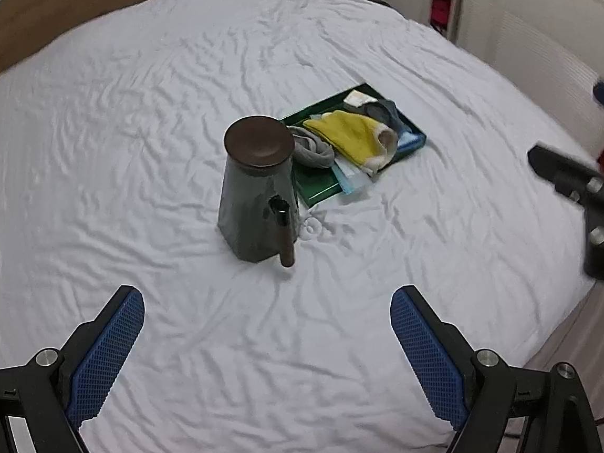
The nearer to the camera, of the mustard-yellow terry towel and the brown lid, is the brown lid.
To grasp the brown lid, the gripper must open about 8.6 cm.
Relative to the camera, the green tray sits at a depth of 58.9 cm.
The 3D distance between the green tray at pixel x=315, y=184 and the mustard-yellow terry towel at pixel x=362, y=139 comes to 12.5 cm.
